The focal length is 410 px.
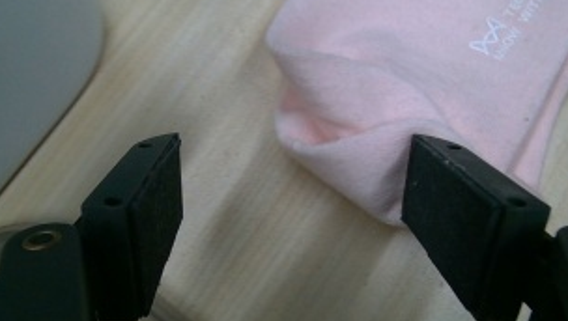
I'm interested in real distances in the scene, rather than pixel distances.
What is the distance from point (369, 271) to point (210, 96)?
73mm

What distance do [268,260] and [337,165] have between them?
0.040m

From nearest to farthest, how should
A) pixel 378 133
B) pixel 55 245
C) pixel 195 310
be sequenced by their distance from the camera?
1. pixel 55 245
2. pixel 378 133
3. pixel 195 310

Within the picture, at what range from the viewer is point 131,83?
0.437 ft

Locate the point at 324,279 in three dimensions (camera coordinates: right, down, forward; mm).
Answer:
(12, 35, 118)

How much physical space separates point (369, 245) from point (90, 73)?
0.341 feet

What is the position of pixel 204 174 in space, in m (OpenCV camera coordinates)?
(-0.025, 0.004, 0.126)

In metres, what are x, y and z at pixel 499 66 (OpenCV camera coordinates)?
(0.061, -0.027, 0.118)

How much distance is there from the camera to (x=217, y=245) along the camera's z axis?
4.76 inches

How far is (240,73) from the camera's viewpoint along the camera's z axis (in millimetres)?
133

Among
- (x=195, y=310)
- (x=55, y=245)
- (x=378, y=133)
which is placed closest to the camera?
(x=55, y=245)

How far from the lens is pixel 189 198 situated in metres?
0.124

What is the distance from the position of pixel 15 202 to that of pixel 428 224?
122 millimetres

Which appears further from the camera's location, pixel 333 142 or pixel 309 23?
pixel 309 23

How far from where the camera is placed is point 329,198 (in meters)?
0.124

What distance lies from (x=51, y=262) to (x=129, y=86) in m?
0.084

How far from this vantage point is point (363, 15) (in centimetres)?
12.1

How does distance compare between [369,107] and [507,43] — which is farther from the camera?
[507,43]

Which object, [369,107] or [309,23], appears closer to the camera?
[369,107]

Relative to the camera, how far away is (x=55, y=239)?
0.065m

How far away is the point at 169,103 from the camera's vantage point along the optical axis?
131 millimetres

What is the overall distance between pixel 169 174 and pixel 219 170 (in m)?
0.036

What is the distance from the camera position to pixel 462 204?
3.04 inches
